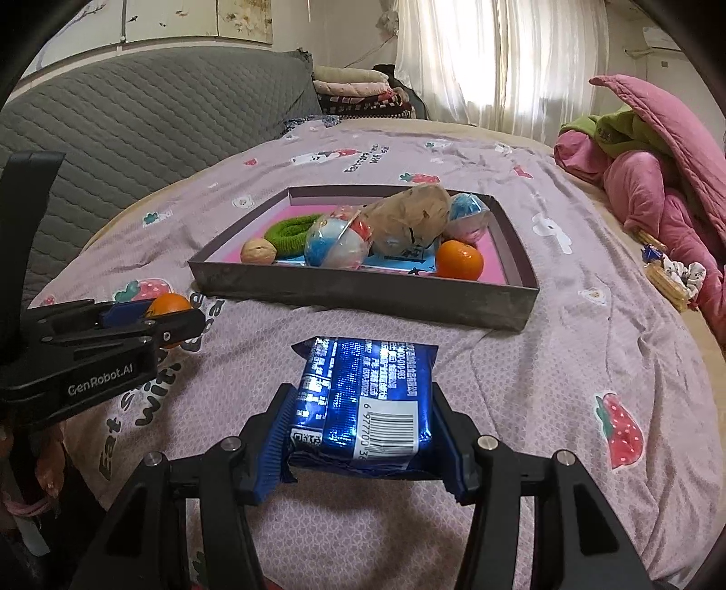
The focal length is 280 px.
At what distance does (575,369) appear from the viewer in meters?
0.15

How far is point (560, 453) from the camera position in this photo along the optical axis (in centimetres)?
6.1

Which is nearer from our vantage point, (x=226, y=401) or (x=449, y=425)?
(x=449, y=425)

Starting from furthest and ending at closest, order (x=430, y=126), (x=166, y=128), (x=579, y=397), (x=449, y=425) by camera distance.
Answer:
(x=430, y=126) → (x=166, y=128) → (x=579, y=397) → (x=449, y=425)

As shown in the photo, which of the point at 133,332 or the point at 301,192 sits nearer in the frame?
the point at 133,332

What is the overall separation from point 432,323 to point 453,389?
54mm

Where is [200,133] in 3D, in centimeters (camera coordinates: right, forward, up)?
(-57.4, 71.5, 66.1)

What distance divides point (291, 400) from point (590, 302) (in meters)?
0.28

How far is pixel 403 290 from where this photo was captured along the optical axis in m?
0.19

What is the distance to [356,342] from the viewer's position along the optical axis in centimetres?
11.5

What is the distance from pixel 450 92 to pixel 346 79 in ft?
3.74

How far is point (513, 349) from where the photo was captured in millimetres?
177

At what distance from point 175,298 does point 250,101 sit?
1273mm

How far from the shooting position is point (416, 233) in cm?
24.3

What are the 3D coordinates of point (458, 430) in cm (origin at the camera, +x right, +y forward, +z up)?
(3.1, 8.0, -3.6)

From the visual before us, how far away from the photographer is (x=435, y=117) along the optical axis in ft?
6.76

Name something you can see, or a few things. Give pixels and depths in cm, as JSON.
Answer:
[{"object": "blue snack packet", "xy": [363, 403], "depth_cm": 9.6}]

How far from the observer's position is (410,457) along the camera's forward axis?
0.273 feet
